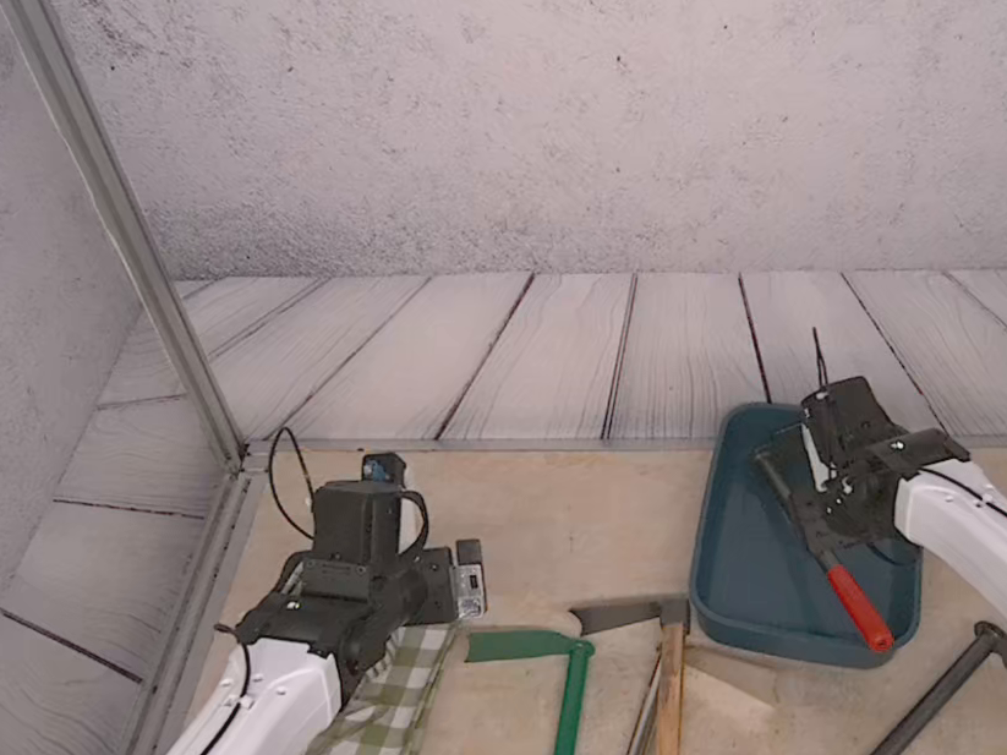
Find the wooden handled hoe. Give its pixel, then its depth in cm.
(606, 611), 103.9 cm
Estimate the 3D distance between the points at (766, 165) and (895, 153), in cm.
13.4
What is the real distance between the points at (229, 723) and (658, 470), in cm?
76.6
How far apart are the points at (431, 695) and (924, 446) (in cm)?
55.8
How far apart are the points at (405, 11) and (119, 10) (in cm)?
26.3
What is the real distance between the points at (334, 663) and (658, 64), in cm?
65.9
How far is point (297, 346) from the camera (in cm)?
115.8
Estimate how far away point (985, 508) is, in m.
0.656
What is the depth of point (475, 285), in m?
1.092
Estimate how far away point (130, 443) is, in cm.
103.5
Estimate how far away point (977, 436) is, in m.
1.273
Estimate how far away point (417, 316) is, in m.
1.116
